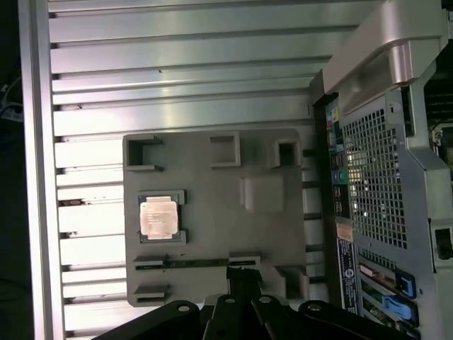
The chip is approximately 4 centimeters in width.
The Euclidean distance from the chip at (157,215) to the long thin memory stick at (192,262) measures 7 centimeters.
